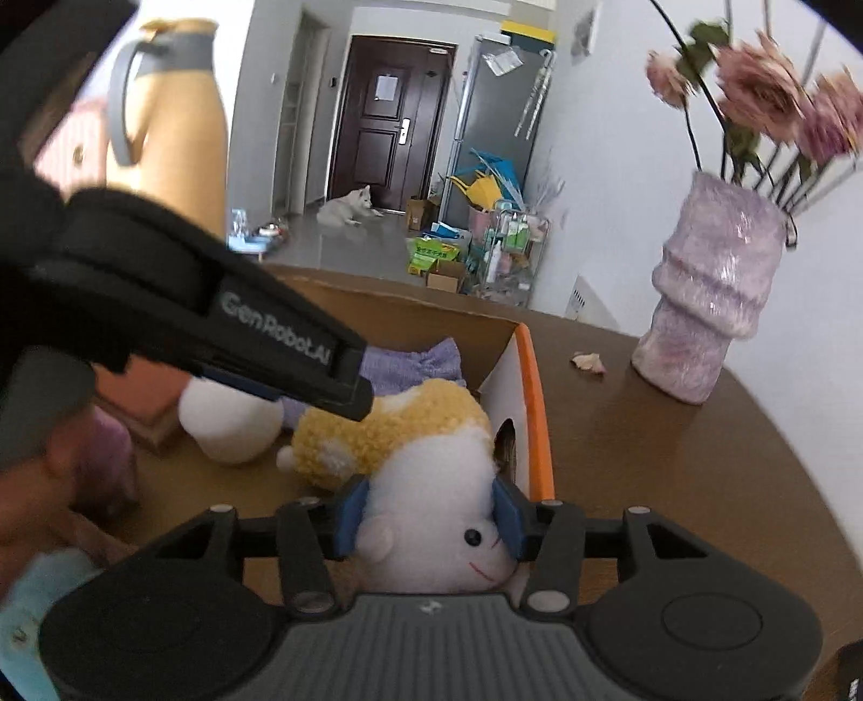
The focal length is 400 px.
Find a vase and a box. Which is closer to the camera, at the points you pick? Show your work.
Vase: at (714, 273), depth ≈ 30.9 cm
Box: at (445, 276), depth ≈ 202.7 cm
Depths: 30.9 < 202.7
Answer: vase
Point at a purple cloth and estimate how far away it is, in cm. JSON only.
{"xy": [391, 371], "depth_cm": 25.6}
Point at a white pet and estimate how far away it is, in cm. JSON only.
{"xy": [337, 212], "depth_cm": 352.2}
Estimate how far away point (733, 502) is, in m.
0.264
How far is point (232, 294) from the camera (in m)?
0.073
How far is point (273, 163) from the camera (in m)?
2.792
